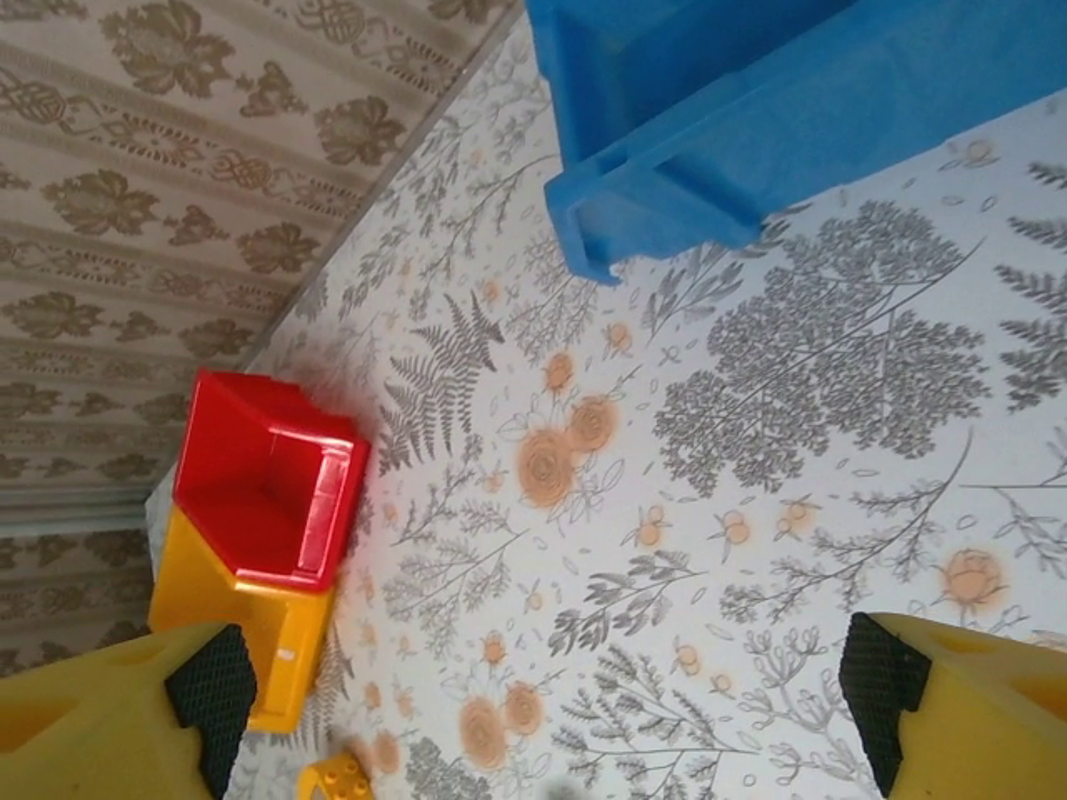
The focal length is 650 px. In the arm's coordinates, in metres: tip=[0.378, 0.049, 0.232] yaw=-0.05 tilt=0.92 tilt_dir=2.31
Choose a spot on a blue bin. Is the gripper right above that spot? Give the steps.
Blue bin: pixel (709, 115)
Spot straight below the gripper: (922, 547)
Error right in the image: about -0.020 m
Error up in the image: about 0.137 m
Image right, in the arm's axes = (cos(yaw), sin(yaw)) = (cos(-0.05), sin(-0.05)) = (0.999, -0.050)
Image up, in the arm's axes = (-sin(yaw), cos(yaw)) = (0.050, 0.999)
Move = error right * image right + error up * image up = -0.020 * (0.999, -0.050) + 0.137 * (0.050, 0.999) = (-0.013, 0.138) m
Goal = tip + move = (0.378, 0.049) + (-0.013, 0.138) = (0.365, 0.187) m
Distance to move = sqrt((-0.013)^2 + 0.138^2) = 0.139 m
Lined up (within 0.02 m)? 0.139 >= 0.02, so no
